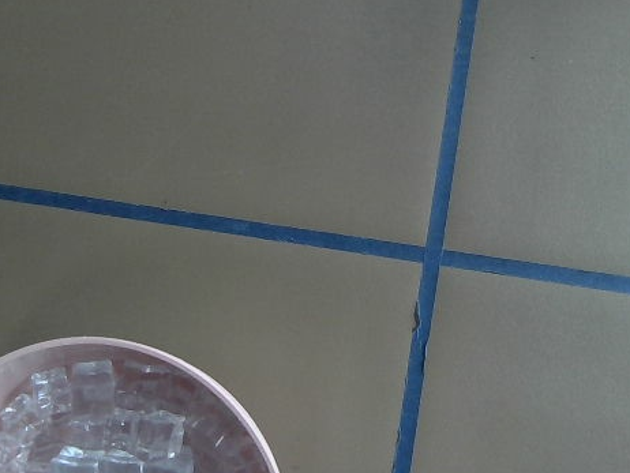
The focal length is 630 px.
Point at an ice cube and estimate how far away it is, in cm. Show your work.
Position in the image: (92, 383)
Endpoints: (93, 361), (93, 416)
Span in the image = 416 - 361 = 55 px
Actual span ≈ 3.0 cm
Depth = focal length × actual span / span in the image = 630 × 3.0 / 55 = 34.4 cm
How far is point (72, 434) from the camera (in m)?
0.35
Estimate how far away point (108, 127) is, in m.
0.42
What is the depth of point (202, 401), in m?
0.34
